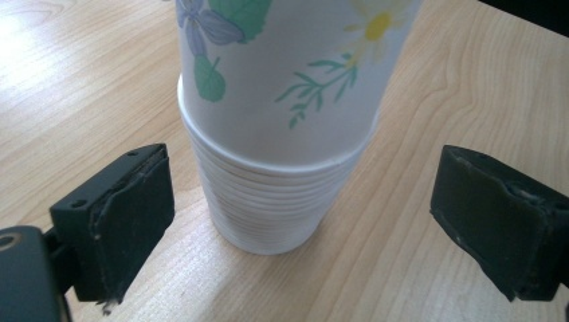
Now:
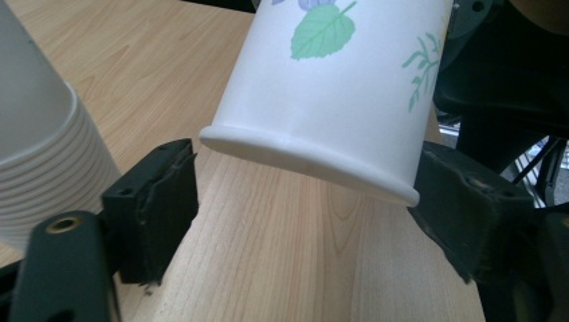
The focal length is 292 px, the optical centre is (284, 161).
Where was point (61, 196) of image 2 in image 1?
[315, 204]
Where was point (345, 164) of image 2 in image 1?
moved
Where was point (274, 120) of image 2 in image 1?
moved
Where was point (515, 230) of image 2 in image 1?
on the gripper
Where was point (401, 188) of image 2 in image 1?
moved
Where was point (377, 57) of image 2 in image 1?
moved
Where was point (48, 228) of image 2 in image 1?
on the gripper
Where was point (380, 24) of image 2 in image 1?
moved
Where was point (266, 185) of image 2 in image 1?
hidden
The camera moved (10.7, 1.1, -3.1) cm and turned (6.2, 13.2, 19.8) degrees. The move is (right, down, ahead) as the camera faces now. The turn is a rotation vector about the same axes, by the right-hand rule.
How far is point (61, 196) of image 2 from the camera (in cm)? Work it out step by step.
Match in image 1: (315, 204)
Lens distortion: small
Corrected for the turn = (315, 204) rotated by (-6.2, -13.2, -19.8) degrees = (267, 234)
Parallax in x = 267 − 61 = 206 px
Pixels from centre = 267 − 284 = -17 px
Depth = (focal length × move right − pixels from centre × move ahead) / parallax = (292 × 10.7 − (-17) × (-3.1)) / 206 = (3124.4 − 52.7) / 206 = 3071.7 / 206 = 14.9 cm
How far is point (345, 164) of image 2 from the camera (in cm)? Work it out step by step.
Match in image 1: it moved, so can't triangulate
Depth by eye ≈ 6.5 cm
